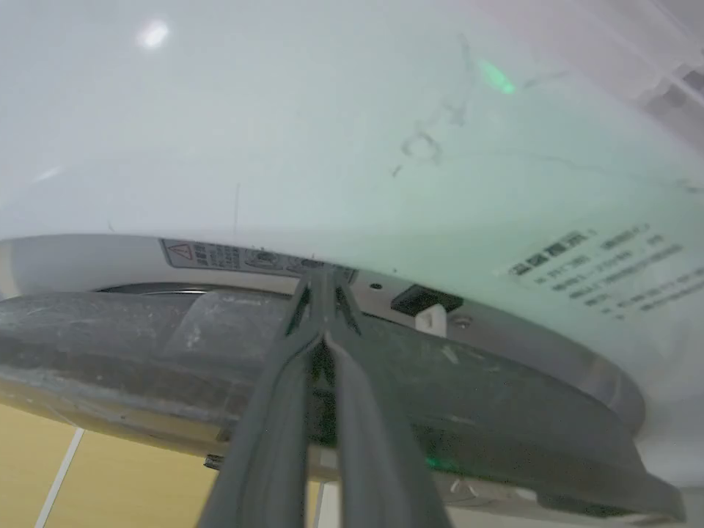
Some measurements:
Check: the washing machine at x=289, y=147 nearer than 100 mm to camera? yes
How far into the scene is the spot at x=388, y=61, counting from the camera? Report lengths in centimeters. 5.7 cm
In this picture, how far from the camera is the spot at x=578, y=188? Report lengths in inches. 3.0 in
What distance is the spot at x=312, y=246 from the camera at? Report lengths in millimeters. 98 mm
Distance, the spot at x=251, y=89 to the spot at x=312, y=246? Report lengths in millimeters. 45 mm
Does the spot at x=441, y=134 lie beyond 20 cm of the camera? no
